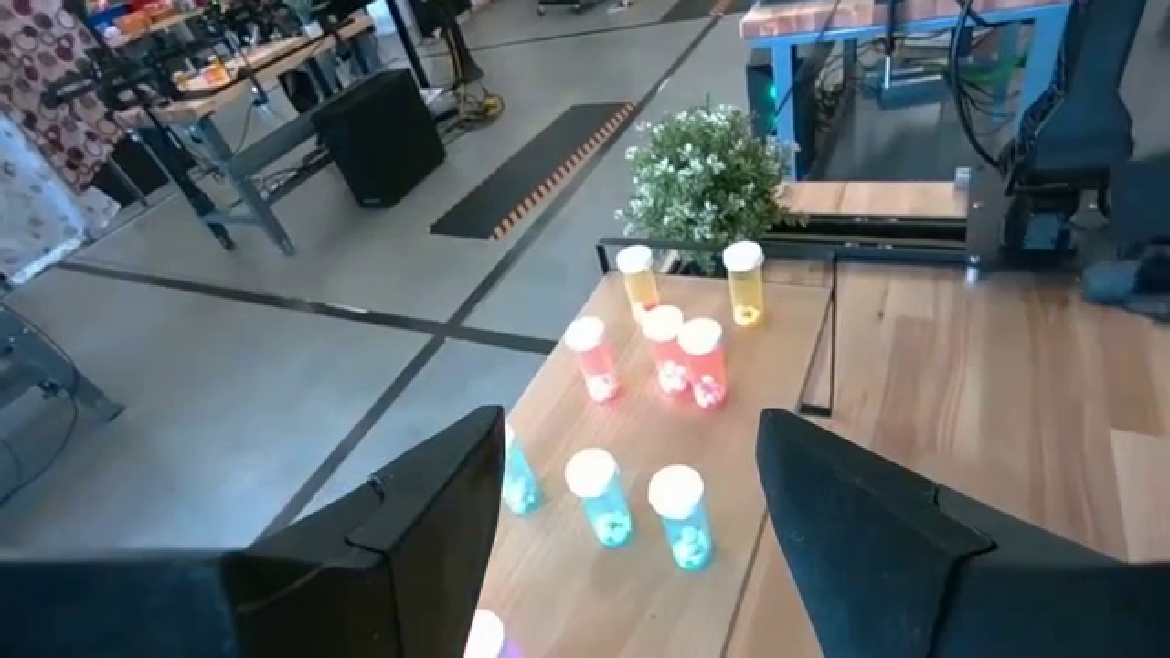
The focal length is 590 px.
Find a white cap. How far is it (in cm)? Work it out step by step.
Position in the image: (677, 483)
Edge pixels: (676, 465), (676, 520)
Size in the image = 520 - 465 = 55 px
Actual size ≈ 2.7 cm
Depth = focal length · actual size / size in the image = 590 · 2.7 / 55 = 29.0 cm
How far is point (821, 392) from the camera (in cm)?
56.5
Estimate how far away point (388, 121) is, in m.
3.21
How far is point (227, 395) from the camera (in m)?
2.31
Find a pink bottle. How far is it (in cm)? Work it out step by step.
Position in the image: (701, 337)
Edge pixels: (698, 318), (708, 407)
Size in the image = √((708 - 698)² + (407 - 318)²) = 90 px
Actual size ≈ 6.1 cm
Depth = focal length · actual size / size in the image = 590 · 6.1 / 90 = 40.0 cm
